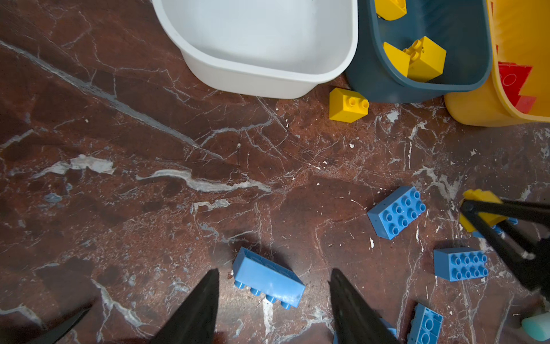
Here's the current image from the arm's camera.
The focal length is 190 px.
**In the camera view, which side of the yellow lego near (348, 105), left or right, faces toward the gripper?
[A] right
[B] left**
B

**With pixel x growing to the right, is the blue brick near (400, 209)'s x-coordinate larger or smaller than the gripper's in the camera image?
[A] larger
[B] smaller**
A

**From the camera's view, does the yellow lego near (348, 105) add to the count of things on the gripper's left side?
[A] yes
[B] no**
B

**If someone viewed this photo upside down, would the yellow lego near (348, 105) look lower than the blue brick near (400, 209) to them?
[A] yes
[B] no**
A

